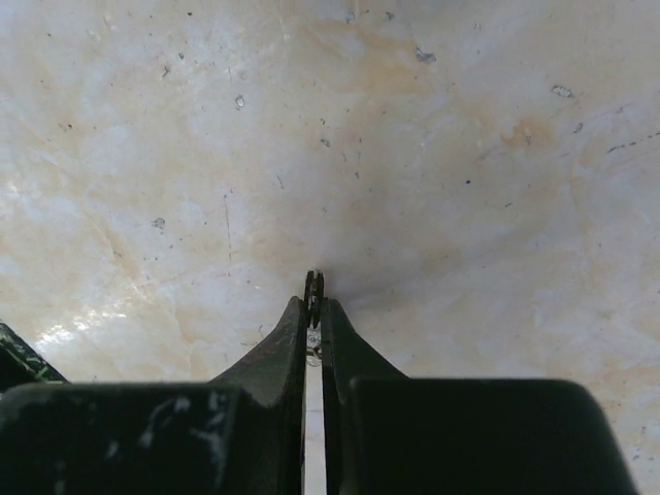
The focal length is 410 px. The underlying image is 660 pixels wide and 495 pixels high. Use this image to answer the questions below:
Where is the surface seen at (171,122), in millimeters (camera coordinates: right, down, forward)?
(-49, -40, 125)

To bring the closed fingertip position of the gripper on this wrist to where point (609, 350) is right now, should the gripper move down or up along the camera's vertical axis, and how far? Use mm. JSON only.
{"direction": "down", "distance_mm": 21}

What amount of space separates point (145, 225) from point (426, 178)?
3.85 inches

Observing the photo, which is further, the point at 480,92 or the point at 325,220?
the point at 325,220

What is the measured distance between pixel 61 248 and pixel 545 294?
181 mm

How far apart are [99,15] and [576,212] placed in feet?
0.524

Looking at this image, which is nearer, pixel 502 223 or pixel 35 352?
pixel 502 223

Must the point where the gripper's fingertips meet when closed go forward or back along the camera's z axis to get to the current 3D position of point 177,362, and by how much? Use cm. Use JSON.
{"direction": "forward", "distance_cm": 2.3}

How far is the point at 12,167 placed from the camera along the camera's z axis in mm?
132

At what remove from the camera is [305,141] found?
12.7cm

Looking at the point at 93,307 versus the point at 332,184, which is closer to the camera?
the point at 332,184

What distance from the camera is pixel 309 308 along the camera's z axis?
0.129m

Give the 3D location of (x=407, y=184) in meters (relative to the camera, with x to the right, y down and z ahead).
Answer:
(0.026, -0.022, 0.133)

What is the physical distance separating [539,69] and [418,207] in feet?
0.175

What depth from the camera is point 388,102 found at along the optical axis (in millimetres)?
121

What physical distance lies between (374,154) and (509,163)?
44 millimetres

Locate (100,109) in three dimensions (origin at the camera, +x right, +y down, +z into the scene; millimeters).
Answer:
(-71, -43, 123)

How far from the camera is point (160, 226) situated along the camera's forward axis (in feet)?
0.465

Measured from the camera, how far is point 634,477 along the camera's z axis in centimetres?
20.4

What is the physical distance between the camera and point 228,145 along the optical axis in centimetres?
12.8

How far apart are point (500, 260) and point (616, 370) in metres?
0.081

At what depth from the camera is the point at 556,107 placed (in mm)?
121

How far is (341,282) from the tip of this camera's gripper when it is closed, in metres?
0.012

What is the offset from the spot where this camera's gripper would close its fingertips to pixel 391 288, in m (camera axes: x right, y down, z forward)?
(0.027, -0.006, 0.003)

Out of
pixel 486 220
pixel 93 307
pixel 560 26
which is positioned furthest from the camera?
pixel 93 307

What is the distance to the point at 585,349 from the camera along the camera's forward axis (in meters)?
0.165

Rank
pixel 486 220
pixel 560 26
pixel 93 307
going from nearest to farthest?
pixel 560 26 < pixel 486 220 < pixel 93 307
